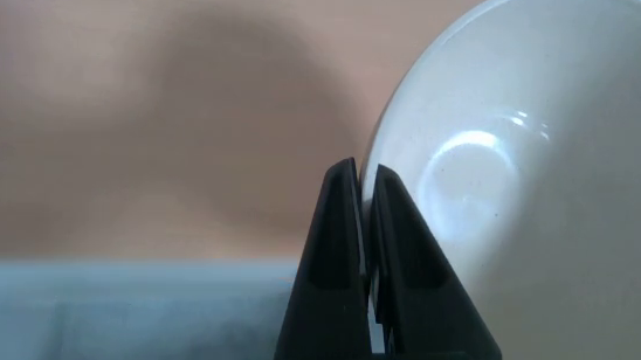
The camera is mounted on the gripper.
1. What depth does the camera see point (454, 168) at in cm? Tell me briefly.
By my estimate, point (454, 168) is 16.4cm from the camera.
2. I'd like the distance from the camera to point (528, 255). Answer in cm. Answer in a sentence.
Seen from the camera, point (528, 255) lies at a depth of 16.8cm.
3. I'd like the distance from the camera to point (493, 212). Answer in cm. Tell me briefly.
The z-distance from the camera to point (493, 212) is 16.9cm.
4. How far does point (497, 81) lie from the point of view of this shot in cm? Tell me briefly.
In this image, the depth of point (497, 81) is roughly 14.8cm.
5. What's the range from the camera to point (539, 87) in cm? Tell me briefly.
The z-distance from the camera to point (539, 87) is 15.1cm.
